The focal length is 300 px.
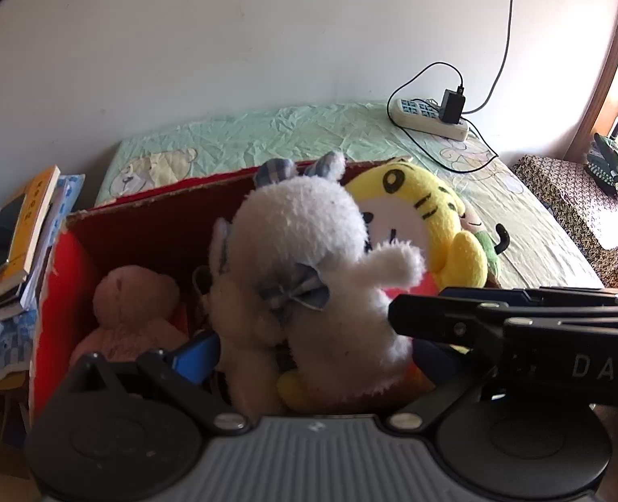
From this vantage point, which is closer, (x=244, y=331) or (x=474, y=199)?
(x=244, y=331)

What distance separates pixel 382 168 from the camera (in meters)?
0.201

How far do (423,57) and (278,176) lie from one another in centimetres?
62.5

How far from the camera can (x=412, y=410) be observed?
0.062m

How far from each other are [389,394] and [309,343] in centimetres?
4.7

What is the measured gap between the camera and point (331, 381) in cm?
13.5

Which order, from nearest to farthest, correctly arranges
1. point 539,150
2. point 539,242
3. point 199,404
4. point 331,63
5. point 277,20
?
point 199,404 < point 539,242 < point 277,20 < point 331,63 < point 539,150

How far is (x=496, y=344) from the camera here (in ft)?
0.236

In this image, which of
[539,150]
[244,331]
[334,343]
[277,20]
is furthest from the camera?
[539,150]

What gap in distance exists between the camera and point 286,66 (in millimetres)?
526

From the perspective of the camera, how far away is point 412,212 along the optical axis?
175mm

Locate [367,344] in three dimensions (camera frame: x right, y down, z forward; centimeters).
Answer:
(2.5, 4.0, 12.4)

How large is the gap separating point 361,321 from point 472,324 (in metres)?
0.049

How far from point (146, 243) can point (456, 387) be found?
0.239 m

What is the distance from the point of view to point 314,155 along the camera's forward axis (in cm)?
47.1

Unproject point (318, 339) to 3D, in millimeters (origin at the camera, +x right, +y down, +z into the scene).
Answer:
(4, 41, 137)

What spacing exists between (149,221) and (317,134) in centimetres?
38.5

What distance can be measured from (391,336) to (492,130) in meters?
0.981

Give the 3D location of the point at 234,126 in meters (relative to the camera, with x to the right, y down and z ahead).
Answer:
(-0.144, -0.240, 0.531)

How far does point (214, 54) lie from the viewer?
1.513 ft

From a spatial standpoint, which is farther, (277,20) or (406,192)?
(277,20)

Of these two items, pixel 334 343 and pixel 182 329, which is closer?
pixel 334 343

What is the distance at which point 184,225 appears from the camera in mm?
226
